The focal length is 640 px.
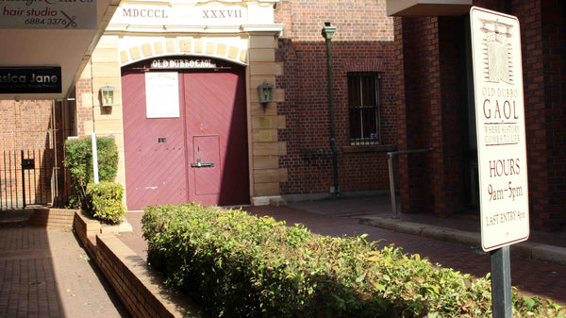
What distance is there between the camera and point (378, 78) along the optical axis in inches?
711

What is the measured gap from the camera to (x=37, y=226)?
1426 centimetres

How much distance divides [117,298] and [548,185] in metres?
6.38

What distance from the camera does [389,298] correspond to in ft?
9.91

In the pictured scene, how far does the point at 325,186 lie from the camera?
17500 millimetres

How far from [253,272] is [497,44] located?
2.08 meters

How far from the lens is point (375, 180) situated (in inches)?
704

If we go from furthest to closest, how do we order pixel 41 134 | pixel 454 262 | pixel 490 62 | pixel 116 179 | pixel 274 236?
pixel 41 134 → pixel 116 179 → pixel 454 262 → pixel 274 236 → pixel 490 62

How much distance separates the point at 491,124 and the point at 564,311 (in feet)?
3.42

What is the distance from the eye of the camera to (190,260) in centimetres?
542

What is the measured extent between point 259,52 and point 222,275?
41.4 ft

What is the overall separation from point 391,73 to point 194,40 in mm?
5621

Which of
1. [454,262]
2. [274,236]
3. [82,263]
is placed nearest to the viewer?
[274,236]

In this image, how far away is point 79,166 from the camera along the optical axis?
46.3ft

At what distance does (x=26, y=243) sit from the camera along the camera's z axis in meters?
12.0

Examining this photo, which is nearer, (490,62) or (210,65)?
(490,62)

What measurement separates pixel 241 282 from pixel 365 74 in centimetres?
1448

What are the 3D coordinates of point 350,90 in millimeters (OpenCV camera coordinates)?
(1880, -1919, 17875)

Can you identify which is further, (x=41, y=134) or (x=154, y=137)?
(x=41, y=134)

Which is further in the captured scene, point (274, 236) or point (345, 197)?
point (345, 197)

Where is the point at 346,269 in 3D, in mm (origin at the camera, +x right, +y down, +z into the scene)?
(356, 618, 3590)

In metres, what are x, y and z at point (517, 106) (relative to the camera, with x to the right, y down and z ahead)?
(0.93, -0.21, 2.56)

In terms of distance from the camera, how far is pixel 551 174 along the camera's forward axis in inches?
379
